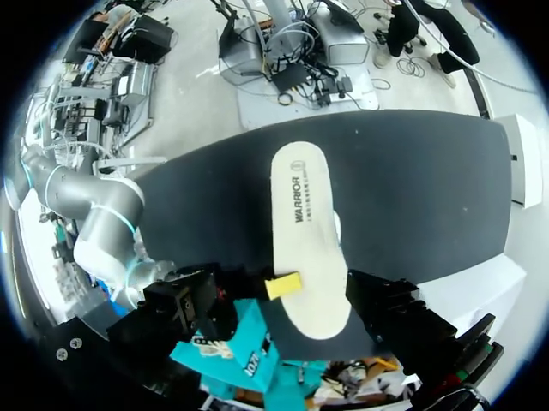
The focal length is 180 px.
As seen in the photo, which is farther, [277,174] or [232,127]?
[232,127]

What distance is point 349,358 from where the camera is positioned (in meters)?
0.40

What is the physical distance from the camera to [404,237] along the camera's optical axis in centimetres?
29.4

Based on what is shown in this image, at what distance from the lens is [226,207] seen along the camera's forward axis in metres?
0.37

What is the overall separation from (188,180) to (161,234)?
20.8cm

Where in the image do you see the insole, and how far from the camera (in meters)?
(309, 222), 0.192 meters

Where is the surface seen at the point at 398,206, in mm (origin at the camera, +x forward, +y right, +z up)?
(286, 222, 7)

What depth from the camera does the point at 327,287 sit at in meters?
0.18

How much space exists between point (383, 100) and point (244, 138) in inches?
39.54

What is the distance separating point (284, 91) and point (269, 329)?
43.32 inches

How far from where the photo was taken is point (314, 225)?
19.1 centimetres

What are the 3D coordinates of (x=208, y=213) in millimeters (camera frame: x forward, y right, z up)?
(390, -162, -8)

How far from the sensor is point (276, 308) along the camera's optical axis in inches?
16.05

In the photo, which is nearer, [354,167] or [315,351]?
[354,167]

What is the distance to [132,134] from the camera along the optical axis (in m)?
1.26

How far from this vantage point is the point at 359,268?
33.2 cm

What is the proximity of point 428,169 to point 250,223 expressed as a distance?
0.38 meters
